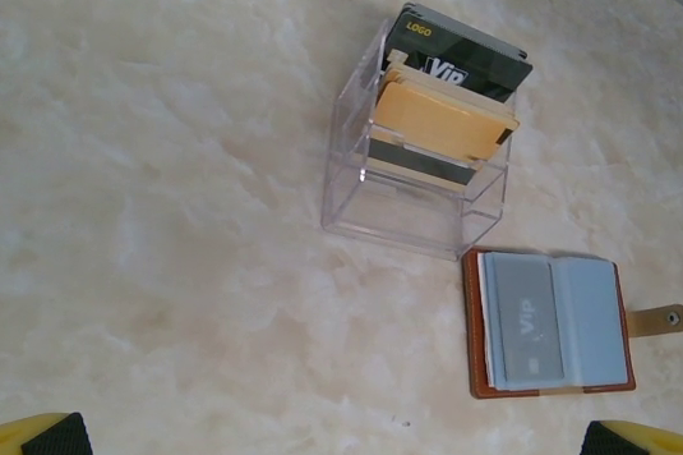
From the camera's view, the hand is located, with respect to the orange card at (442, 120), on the left.
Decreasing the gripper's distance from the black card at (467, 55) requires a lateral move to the right.
